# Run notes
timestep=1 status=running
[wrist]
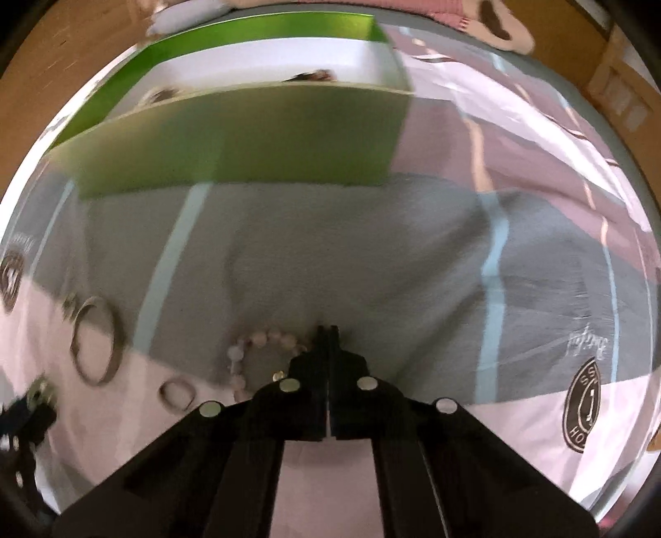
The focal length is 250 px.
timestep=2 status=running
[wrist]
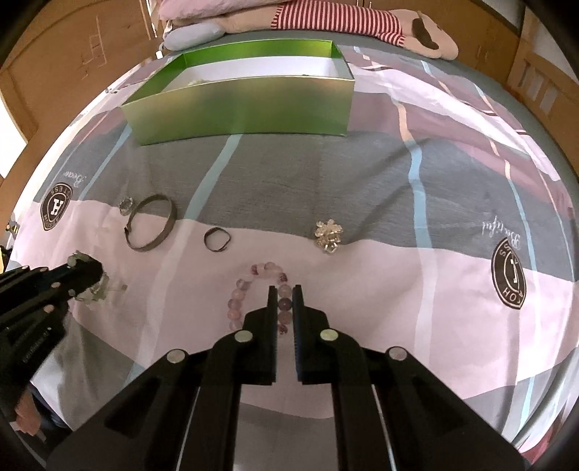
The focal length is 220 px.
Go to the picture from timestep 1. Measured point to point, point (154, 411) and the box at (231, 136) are 0.159m apart.
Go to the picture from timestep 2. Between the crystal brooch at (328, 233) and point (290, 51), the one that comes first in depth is the crystal brooch at (328, 233).
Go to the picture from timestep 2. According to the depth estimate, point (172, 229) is 0.179m from the camera.
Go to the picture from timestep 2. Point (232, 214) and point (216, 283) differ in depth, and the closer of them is point (216, 283).
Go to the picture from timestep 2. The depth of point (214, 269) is 0.161m.
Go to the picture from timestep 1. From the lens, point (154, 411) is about 0.103m away.
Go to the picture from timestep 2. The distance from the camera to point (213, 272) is 0.160m.
